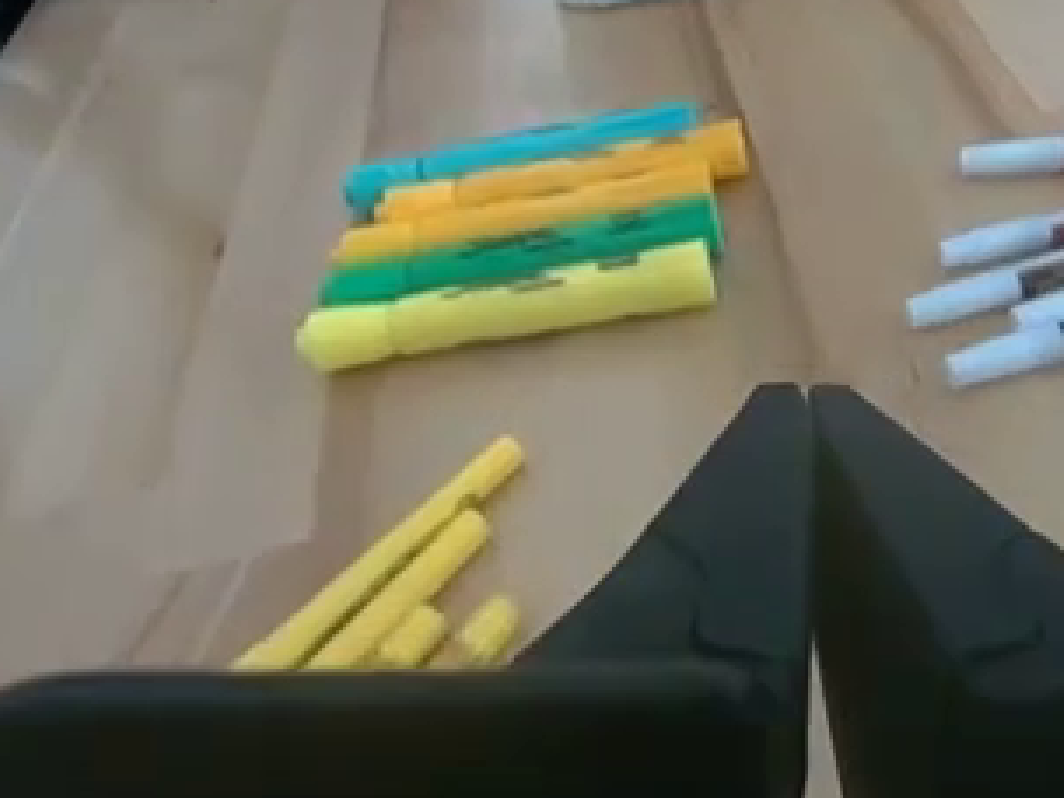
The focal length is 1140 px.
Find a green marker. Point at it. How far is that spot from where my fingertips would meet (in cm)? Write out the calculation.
Where the fingertips would meet: pixel (808, 436), depth ≈ 10.9 cm
Green marker: pixel (495, 257), depth ≈ 33.3 cm
Forward = object depth - fingertip depth = 33.3 - 10.9 = 22.4 cm
Right of the fingertips ≈ -7.0 cm
Down from the fingertips ≈ -1.4 cm
Distance = √(forward² + right² + down²) = √(22.4² + (-7.0)² + (-1.4)²) = 23.5 cm
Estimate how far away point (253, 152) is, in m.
0.434
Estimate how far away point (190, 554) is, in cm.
28.8
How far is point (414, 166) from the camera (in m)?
0.374
